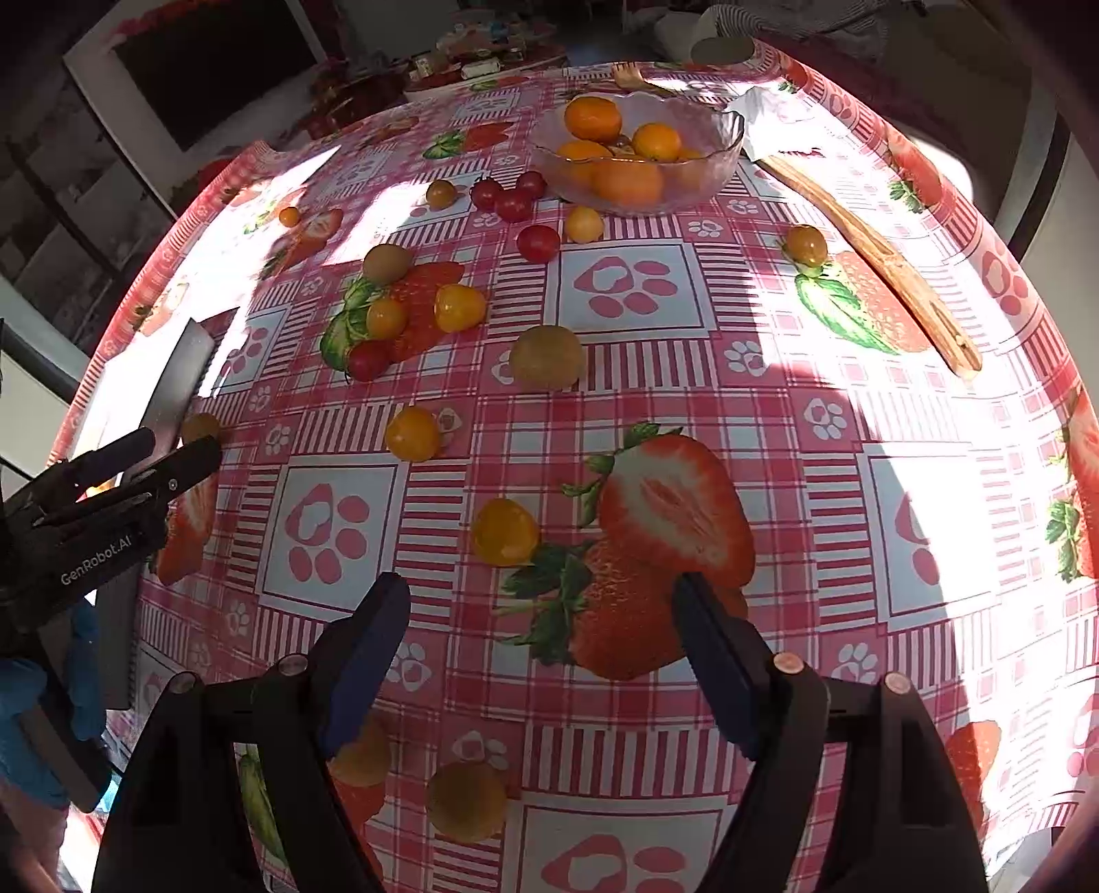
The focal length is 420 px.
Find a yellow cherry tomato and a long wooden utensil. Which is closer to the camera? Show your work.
Yellow cherry tomato: pixel (505, 533), depth ≈ 12.9 cm
Long wooden utensil: pixel (873, 255), depth ≈ 15.5 cm
Comparison: 12.9 < 15.5
Closer: yellow cherry tomato
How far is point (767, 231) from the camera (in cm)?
18.4
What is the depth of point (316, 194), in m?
0.333
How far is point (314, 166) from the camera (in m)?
0.392
